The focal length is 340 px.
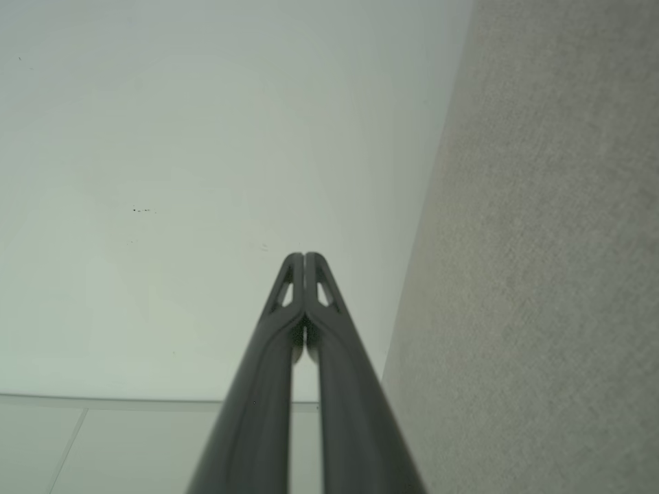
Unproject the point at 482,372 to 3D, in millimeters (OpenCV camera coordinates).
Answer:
(113, 93, 257)

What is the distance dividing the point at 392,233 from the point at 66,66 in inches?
25.40

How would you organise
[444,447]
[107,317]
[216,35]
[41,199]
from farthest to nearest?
1. [107,317]
2. [41,199]
3. [216,35]
4. [444,447]

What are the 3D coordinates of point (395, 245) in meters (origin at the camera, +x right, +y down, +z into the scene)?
(0.137, -0.003, 0.719)

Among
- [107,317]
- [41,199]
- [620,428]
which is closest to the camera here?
[620,428]

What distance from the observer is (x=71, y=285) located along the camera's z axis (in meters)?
0.68

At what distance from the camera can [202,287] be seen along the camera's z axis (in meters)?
0.70

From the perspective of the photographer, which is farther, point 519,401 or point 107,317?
point 107,317

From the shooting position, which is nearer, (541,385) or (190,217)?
(541,385)

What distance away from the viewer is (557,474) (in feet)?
0.60

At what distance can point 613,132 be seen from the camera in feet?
0.50

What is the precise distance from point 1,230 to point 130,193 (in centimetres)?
30.6

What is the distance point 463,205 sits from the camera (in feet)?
0.96

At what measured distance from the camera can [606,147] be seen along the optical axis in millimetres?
157

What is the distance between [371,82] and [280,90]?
146 millimetres

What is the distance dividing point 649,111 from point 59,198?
2.556 feet

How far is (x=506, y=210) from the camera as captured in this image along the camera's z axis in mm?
230

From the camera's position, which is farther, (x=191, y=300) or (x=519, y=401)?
(x=191, y=300)

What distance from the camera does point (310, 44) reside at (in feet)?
1.64

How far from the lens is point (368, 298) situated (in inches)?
31.40

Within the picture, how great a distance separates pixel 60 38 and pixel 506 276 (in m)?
0.68

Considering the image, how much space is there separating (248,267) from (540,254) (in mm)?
584

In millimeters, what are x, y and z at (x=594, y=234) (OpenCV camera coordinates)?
(124, -6, 164)
